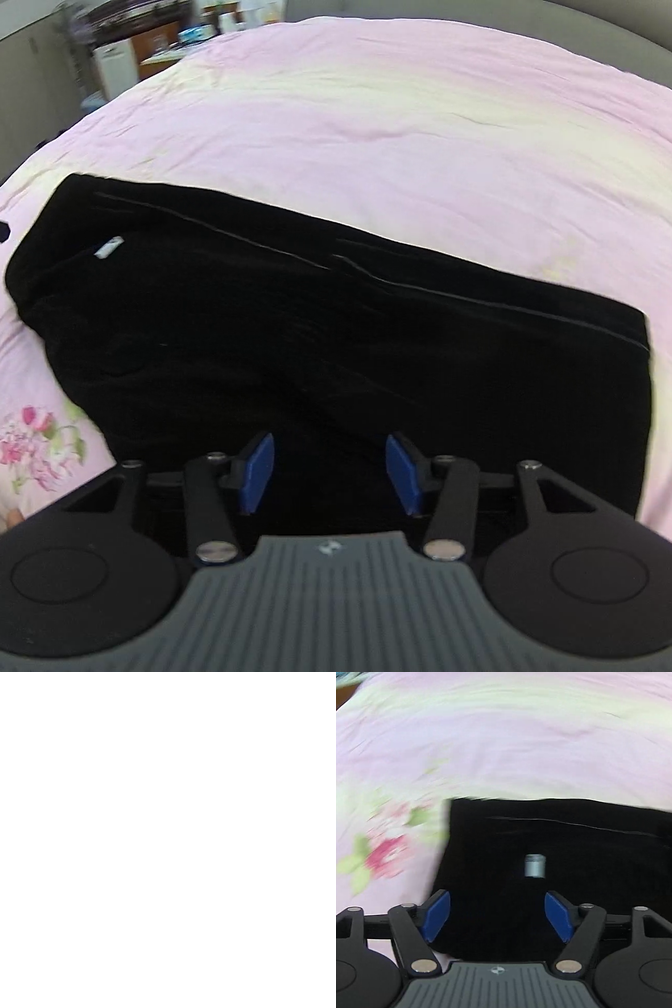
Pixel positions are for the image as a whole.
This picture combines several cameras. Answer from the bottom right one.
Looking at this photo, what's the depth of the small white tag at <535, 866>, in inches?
Approx. 12 in.

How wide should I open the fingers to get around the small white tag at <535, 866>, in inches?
Approx. 1 in.

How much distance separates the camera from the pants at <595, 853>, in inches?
Approx. 13 in.

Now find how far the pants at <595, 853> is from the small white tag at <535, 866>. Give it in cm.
Approx. 9 cm.

